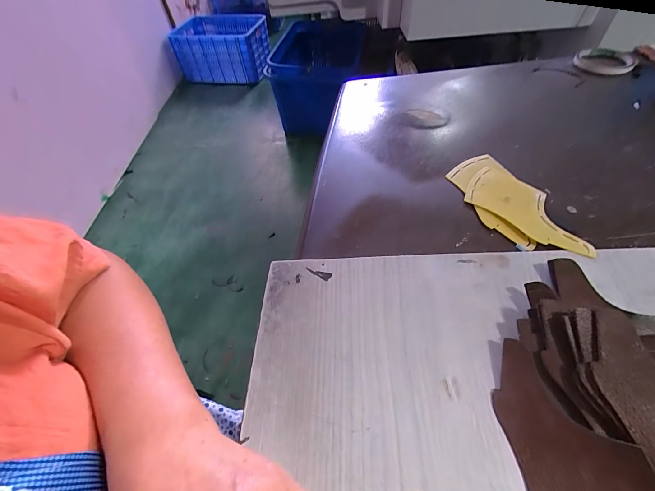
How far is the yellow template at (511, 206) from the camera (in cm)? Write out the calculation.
Endpoints: (457, 165), (594, 257)
Actual size ≈ 18.1 cm
Size in the image = √((594 − 457)² + (257 − 165)²) = 165 px
Focal length ≈ 310 px
Depth = focal length × actual size ÷ size in the image = 310 × 18.1 ÷ 165 = 34.0 cm
